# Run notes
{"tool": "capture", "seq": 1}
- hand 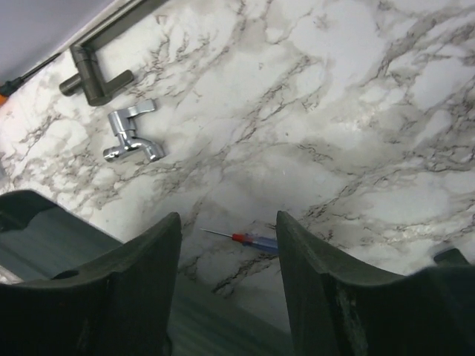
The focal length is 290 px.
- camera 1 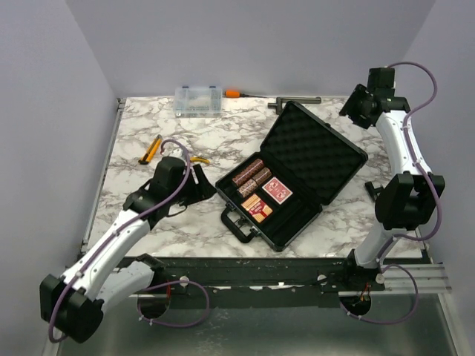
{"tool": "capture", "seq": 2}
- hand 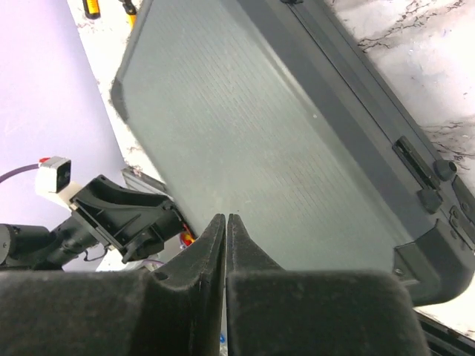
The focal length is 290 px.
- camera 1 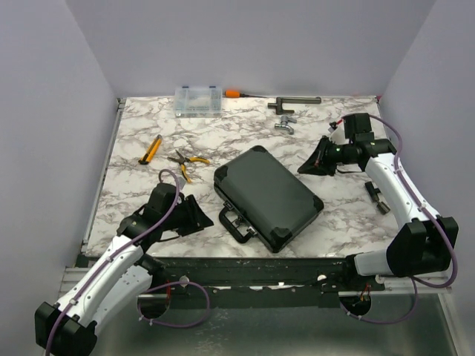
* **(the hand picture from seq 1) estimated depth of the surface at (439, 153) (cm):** 29.3
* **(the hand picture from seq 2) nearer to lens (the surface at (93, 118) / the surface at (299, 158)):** surface at (299, 158)
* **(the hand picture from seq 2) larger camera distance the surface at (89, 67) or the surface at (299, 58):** surface at (89, 67)
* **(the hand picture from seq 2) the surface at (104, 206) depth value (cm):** 41.3
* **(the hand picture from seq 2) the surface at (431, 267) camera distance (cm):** 16.8
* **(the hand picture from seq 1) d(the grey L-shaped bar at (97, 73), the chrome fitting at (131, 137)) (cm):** 10.1
